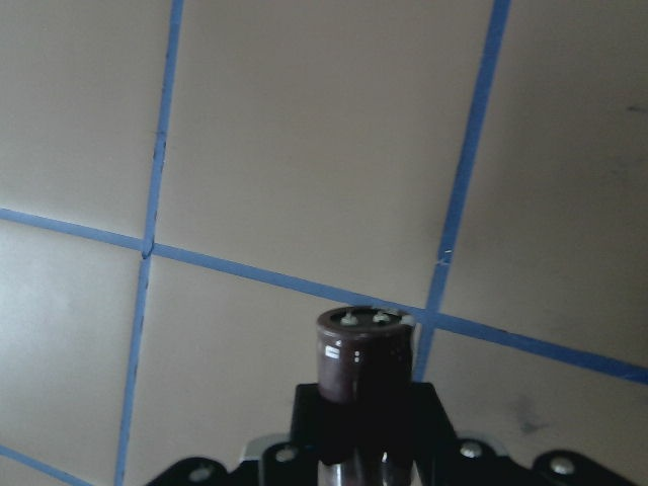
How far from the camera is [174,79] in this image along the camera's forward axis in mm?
368

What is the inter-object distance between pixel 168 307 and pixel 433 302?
0.216 metres

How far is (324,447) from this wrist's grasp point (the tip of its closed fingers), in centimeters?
2.5

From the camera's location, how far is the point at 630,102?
0.276m

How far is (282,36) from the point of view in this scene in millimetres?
337

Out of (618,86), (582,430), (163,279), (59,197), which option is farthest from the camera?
(59,197)

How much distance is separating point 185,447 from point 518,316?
290 millimetres

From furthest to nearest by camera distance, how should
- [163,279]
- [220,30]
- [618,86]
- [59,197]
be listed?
[59,197]
[163,279]
[220,30]
[618,86]

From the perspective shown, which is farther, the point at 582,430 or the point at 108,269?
the point at 108,269

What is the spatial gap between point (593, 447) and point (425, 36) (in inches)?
11.31

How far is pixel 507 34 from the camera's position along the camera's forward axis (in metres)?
0.293

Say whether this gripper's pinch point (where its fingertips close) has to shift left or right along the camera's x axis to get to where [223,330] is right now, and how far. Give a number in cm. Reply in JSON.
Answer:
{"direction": "left", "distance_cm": 9.6}

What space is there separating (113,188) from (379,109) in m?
0.233

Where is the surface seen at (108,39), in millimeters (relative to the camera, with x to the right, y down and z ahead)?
(-180, -166, 383)

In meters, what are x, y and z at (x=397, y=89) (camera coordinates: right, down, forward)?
(0.047, -0.103, 0.317)

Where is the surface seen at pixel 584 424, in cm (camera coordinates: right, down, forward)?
(16.5, 11.7, 30.0)

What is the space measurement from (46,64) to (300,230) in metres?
0.274

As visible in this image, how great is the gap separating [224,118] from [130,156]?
92mm

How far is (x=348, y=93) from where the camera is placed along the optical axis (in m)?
0.327

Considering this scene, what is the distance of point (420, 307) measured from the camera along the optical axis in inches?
12.79

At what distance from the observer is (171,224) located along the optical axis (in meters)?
0.381

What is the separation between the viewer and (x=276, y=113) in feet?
1.129

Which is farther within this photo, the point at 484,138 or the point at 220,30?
the point at 220,30

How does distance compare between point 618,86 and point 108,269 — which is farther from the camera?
point 108,269

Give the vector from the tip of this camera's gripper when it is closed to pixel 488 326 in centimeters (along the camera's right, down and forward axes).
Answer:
(9.5, -0.2, 15.2)

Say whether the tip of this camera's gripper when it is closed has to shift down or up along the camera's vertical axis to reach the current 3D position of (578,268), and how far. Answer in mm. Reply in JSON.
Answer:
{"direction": "up", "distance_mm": 42}

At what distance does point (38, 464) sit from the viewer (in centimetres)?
45.3
